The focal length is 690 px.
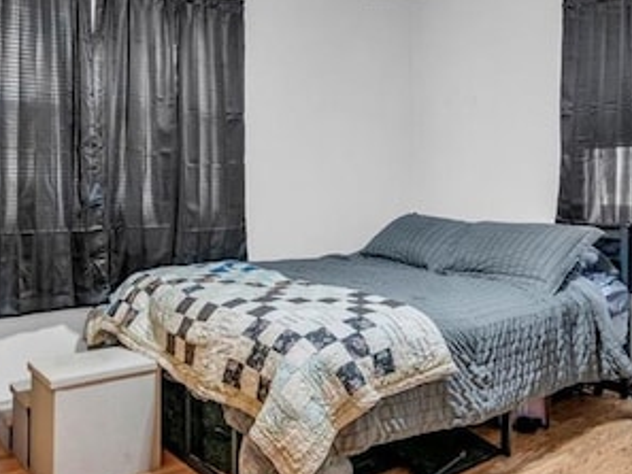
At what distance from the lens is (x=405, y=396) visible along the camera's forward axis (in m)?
2.42

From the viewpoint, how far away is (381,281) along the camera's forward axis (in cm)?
343

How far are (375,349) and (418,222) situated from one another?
81.5 inches

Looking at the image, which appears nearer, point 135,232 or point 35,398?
point 35,398

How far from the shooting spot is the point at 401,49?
15.7ft

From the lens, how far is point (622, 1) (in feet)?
11.6

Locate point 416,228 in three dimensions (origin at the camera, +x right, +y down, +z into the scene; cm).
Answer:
(62, -6, 421)

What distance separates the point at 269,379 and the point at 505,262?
1.67 m

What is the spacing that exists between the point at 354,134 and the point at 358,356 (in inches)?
98.9

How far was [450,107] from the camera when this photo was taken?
15.0ft

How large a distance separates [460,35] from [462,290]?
2.07 meters

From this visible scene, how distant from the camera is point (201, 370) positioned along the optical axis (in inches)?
102

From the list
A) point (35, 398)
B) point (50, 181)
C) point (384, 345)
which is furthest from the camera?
point (50, 181)

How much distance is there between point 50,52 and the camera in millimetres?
3279

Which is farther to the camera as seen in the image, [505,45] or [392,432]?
[505,45]

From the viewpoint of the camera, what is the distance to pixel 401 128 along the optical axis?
4811 mm

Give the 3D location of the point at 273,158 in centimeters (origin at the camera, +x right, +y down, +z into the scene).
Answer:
(-25, -48, 415)

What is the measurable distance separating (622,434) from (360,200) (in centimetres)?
216

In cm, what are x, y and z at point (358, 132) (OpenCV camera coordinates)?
(29, -70, 456)

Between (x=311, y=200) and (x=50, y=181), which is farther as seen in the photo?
(x=311, y=200)

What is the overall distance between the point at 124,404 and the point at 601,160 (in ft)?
8.91

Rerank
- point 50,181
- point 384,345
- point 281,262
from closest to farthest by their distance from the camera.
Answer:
point 384,345, point 50,181, point 281,262

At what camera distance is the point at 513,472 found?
2797 mm
